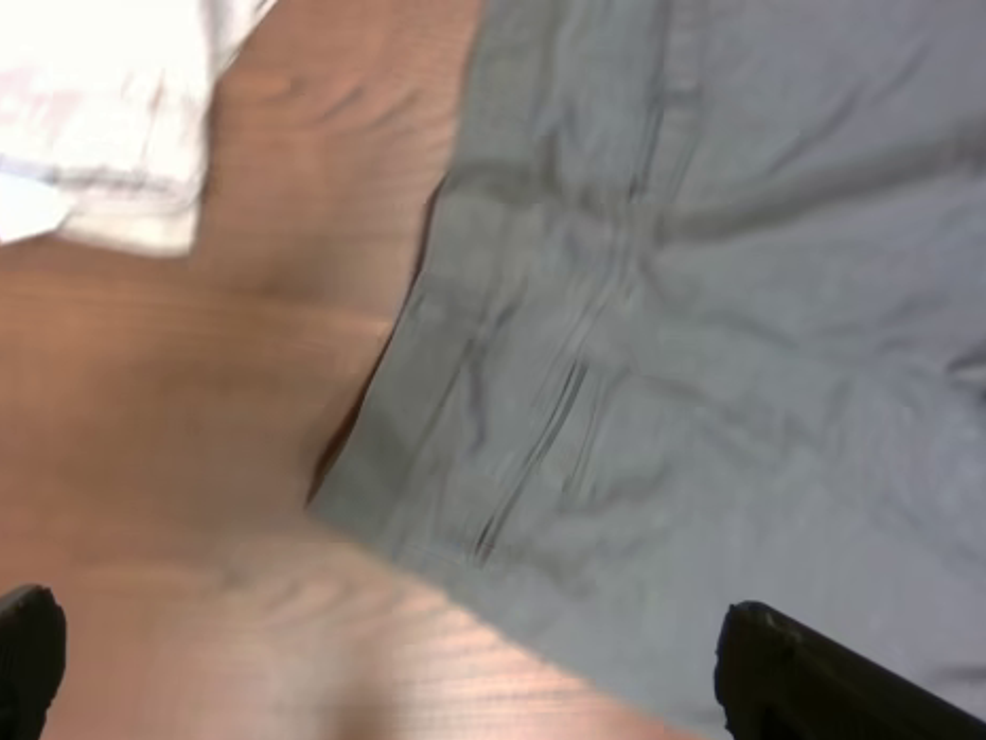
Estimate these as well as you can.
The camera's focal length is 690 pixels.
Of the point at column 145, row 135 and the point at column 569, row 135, the point at column 145, row 135 is higher.
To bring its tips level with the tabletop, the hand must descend 29.9 centimetres.
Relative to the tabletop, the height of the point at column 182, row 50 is 5.4 centimetres.
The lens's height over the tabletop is 38.9 centimetres.
